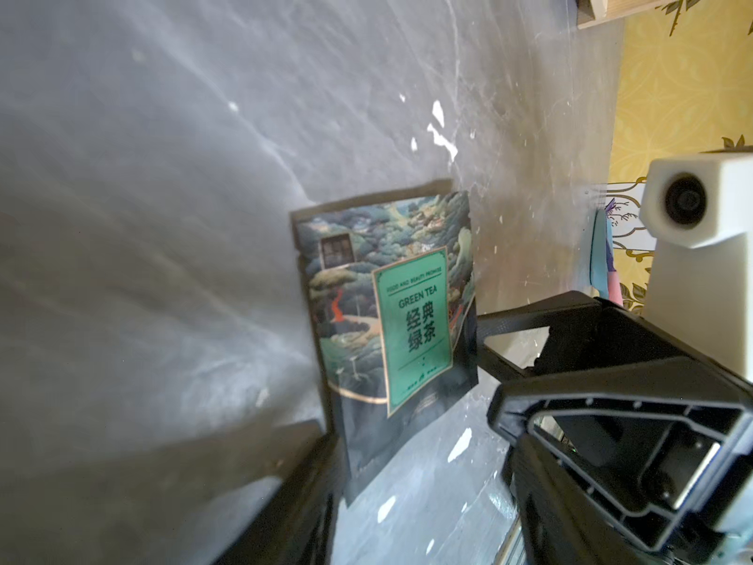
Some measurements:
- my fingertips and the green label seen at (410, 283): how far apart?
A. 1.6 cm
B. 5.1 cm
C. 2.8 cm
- B.
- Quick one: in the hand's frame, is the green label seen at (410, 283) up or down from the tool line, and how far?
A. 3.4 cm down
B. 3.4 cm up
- B.
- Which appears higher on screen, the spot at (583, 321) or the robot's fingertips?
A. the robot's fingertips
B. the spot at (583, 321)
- B.
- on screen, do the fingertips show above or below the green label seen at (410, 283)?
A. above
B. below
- B.
